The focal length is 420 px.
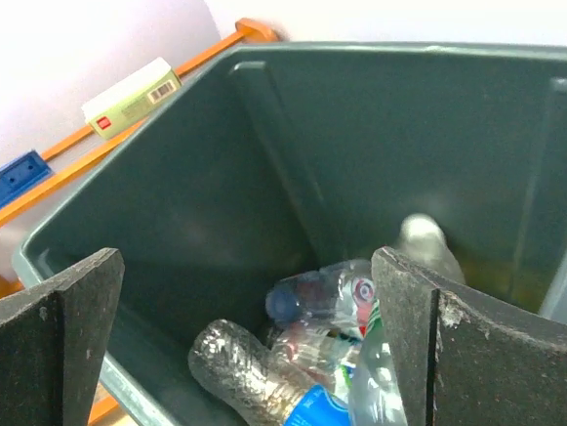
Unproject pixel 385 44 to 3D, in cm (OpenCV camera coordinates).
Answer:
(7.0, -11.6, 29.4)

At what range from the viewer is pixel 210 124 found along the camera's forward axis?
0.385 meters

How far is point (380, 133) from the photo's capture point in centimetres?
35.0

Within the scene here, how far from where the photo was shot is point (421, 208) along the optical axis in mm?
387

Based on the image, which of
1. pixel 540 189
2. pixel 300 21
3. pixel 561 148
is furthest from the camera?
pixel 300 21

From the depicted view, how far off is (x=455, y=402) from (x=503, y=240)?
29.3 centimetres

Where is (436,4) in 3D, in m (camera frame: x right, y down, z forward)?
(0.108, -0.147, 0.303)

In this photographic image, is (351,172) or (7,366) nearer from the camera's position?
(7,366)

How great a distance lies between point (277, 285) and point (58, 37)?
402mm

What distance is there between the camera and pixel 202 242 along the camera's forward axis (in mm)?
409

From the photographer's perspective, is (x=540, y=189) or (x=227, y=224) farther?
(x=227, y=224)

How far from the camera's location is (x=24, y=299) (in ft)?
0.301

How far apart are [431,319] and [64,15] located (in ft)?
1.812

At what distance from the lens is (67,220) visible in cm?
30.9

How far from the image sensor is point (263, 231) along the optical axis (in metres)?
0.466

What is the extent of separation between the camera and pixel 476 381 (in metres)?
0.084

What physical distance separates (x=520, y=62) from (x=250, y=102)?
9.08 inches

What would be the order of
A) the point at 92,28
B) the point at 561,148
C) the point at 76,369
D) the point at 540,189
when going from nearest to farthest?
the point at 76,369
the point at 561,148
the point at 540,189
the point at 92,28

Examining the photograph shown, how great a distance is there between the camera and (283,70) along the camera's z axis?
362 mm

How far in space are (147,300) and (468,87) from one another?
0.306 metres

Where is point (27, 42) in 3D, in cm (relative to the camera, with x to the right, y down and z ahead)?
(-30.4, -20.3, 47.3)

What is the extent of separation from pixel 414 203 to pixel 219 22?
0.397 meters

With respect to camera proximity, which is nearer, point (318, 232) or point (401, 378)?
point (401, 378)
